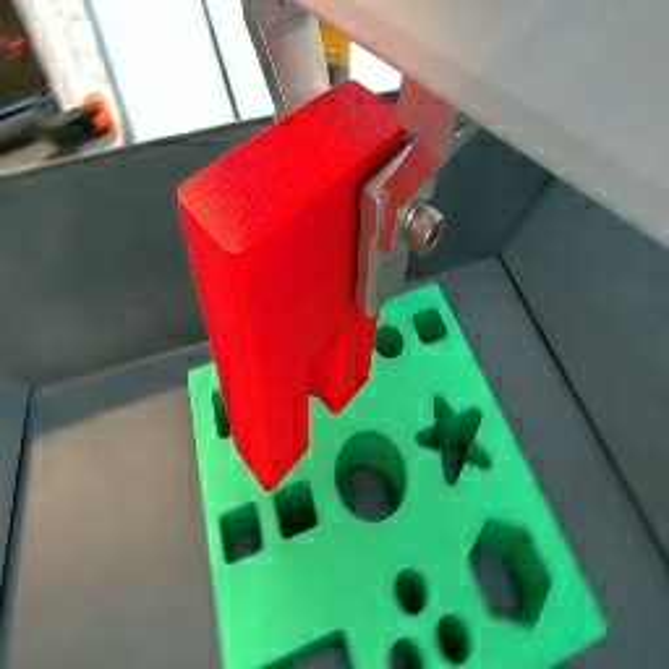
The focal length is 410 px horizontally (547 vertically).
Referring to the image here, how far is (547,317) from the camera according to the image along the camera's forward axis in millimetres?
409

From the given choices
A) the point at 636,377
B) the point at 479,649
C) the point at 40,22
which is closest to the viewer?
the point at 479,649

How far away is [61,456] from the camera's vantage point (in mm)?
353

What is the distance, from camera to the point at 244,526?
0.30 m

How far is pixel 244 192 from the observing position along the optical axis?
11.3 cm

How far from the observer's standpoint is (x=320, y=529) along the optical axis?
0.28 m

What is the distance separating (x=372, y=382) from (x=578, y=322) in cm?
21.5

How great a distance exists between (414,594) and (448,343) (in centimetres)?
15.3

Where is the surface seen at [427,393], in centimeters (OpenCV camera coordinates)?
(8.1, 3.5, 32.7)

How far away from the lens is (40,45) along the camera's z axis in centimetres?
29.3

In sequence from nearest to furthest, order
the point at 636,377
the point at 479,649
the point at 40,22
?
the point at 479,649 < the point at 40,22 < the point at 636,377

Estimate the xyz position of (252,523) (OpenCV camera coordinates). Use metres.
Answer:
(-0.056, 0.106, 0.303)

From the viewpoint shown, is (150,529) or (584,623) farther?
(150,529)

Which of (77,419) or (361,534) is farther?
(77,419)

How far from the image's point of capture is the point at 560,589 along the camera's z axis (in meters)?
0.26

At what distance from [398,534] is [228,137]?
262 mm

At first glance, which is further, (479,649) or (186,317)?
(186,317)

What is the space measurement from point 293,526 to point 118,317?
0.21 m

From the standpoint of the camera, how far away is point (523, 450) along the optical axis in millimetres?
358

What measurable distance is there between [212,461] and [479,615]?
0.645 feet

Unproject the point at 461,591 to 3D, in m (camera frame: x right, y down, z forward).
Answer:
(0.087, 0.125, 0.262)

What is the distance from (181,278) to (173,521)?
15.8 cm

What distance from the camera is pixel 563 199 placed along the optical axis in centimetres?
40.9
